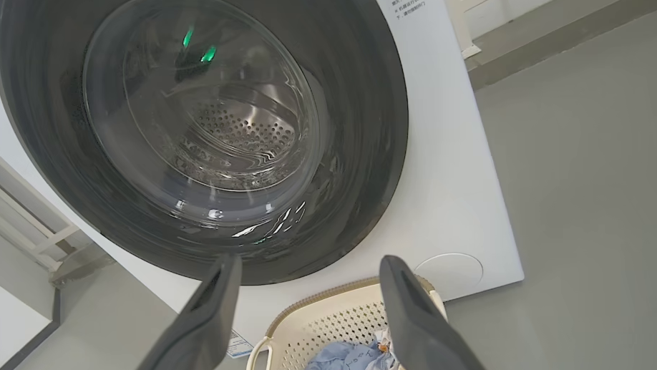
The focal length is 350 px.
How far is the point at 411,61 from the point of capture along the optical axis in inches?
15.01

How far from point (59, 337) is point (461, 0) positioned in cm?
178.1

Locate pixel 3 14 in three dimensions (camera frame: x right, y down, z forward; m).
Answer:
(-0.325, -0.172, 0.329)

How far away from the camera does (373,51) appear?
33.6cm

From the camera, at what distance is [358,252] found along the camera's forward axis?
53.3cm

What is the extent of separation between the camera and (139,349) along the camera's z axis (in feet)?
2.99

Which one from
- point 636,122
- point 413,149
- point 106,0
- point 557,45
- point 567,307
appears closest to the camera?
point 106,0

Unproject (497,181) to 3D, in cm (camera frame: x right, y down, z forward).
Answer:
(20.9, -0.3, 46.1)

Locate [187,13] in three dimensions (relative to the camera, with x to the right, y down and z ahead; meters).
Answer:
(-0.146, -0.177, 0.366)

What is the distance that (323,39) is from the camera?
0.34 m

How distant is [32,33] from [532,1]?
1.33 meters

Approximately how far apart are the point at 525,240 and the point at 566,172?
182 millimetres

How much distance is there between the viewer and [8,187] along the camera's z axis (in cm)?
134.8

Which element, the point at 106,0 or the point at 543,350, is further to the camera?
the point at 543,350

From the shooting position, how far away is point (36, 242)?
1.48m

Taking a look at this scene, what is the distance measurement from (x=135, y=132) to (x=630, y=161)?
0.81 meters

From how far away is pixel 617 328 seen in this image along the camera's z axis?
46.3 cm

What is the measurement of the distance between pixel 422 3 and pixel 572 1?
1.07m

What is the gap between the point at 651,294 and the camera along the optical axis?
47.6 cm

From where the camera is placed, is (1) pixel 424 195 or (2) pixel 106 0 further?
(1) pixel 424 195

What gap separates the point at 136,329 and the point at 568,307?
1065mm

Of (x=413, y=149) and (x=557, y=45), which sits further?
(x=557, y=45)

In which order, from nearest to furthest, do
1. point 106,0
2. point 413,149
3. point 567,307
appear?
point 106,0 → point 413,149 → point 567,307
